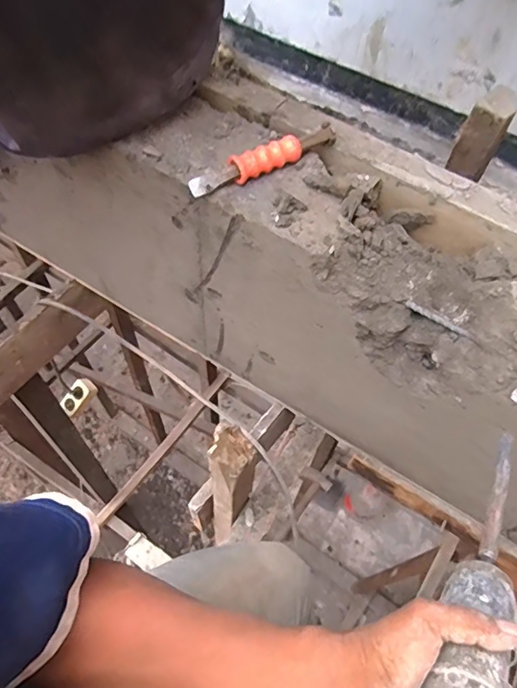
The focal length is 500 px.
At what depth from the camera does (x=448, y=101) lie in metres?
1.357

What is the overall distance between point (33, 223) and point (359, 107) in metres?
1.056

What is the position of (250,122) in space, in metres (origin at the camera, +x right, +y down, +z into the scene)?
(-0.011, -0.298, 0.665)

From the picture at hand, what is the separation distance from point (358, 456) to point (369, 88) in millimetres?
1130

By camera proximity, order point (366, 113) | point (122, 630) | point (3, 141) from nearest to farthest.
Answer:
point (122, 630), point (3, 141), point (366, 113)

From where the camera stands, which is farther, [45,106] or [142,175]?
[142,175]

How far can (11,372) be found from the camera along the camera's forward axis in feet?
3.259

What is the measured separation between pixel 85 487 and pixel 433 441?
4.614 ft

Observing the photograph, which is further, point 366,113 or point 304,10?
point 366,113

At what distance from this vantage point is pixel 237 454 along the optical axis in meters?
0.642

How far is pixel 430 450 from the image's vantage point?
2.716ft

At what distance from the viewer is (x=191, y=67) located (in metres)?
0.606

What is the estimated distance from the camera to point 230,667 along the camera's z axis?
12.26 inches

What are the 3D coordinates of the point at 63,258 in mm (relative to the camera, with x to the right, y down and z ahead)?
(-389, -171, 990)

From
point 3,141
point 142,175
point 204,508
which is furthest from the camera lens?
point 204,508

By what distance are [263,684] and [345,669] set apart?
2.04 inches

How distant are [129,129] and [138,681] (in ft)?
1.944

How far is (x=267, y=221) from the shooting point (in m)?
0.582

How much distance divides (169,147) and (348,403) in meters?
0.457

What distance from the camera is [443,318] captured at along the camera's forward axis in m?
0.587

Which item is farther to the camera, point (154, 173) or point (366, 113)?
point (366, 113)

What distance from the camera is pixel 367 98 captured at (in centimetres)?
148.6

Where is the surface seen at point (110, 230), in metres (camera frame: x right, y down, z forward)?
(-0.236, -0.181, 0.792)
